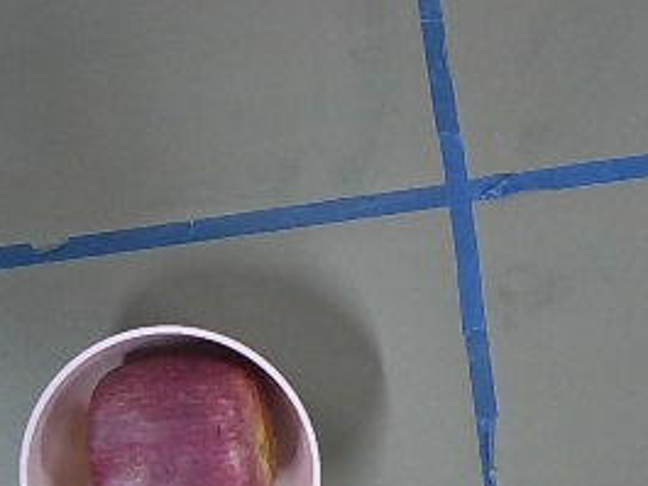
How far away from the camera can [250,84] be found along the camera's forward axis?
501mm

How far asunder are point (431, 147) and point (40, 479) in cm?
22.1

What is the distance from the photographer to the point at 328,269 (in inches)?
20.02

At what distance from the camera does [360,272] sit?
19.99 inches

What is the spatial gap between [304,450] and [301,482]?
0.045 feet

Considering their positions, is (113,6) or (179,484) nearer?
(179,484)

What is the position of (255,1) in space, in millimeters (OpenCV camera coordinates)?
(-30, -106, 496)

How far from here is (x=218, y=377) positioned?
0.475 m

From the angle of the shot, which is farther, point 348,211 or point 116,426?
point 348,211

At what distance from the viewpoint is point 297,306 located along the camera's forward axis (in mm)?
511

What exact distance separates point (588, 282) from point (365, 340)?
0.337 ft

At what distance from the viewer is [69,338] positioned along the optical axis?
51.8cm

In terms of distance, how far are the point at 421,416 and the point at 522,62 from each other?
0.165 m

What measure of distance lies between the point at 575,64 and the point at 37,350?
27.2 centimetres

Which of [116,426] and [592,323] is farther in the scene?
[592,323]

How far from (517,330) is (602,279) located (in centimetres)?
4.4

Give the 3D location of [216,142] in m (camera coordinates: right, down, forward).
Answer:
(-0.047, -0.044, 0.504)

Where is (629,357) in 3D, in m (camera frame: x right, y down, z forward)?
(0.137, 0.052, 0.504)

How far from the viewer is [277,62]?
1.637 feet

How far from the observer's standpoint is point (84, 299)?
0.516 m

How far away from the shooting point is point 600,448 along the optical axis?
1.672 ft
